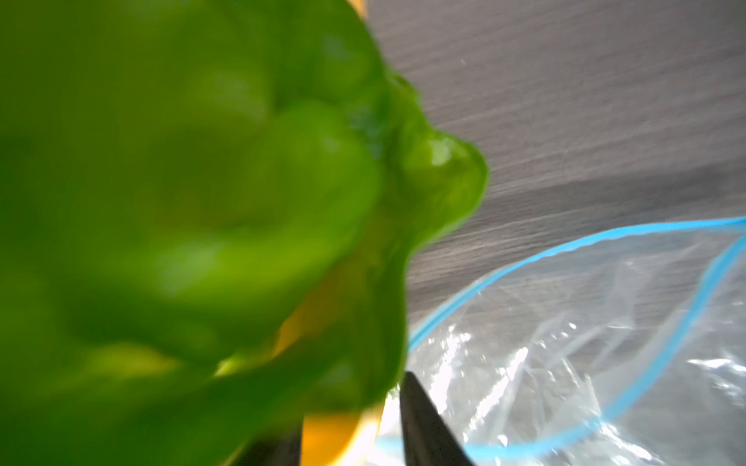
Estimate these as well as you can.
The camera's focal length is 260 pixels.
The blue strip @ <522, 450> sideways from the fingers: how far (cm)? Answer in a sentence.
For the fingers to line up with the blue strip @ <522, 450>, the hand should shift 9.6cm right.
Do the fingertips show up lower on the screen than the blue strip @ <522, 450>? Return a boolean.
False.
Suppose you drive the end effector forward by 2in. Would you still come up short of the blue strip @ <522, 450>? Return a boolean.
False
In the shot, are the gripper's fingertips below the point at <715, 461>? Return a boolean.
False.
